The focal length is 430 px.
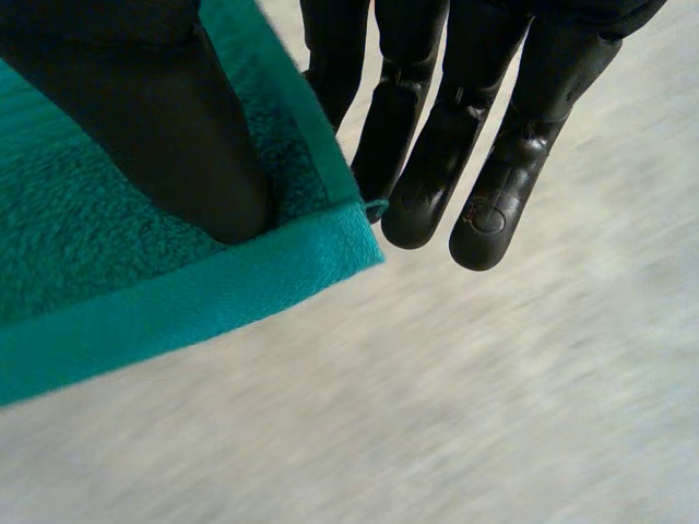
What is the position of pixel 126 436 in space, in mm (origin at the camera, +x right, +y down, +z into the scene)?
(-258, 209, 502)

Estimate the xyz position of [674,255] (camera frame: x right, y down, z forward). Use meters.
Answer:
(0.554, -0.004, 0.719)

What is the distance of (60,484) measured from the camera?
48.3cm

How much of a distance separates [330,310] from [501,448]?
33.0 cm

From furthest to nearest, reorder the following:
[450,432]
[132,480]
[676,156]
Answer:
[676,156], [450,432], [132,480]

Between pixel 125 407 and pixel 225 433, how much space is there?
12.2cm

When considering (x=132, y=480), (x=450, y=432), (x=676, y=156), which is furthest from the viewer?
(x=676, y=156)

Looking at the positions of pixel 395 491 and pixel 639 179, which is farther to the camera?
pixel 639 179

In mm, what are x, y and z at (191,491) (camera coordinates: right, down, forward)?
(-187, 283, 517)

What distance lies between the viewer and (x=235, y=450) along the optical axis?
20.94 inches

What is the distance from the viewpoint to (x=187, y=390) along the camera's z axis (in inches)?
20.47

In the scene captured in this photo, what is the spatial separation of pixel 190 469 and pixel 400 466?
273mm

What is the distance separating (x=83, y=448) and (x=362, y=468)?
339 millimetres

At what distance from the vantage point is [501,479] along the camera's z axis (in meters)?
0.623

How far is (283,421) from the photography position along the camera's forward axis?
548 millimetres

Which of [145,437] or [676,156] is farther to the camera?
[676,156]

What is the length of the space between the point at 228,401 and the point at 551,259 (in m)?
0.507

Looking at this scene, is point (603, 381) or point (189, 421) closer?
point (189, 421)

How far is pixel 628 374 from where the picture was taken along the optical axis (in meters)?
0.688

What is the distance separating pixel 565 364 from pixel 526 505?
0.715 ft

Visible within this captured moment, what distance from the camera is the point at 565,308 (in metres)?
0.660

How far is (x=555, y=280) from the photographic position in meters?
0.658

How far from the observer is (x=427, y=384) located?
23.60 inches
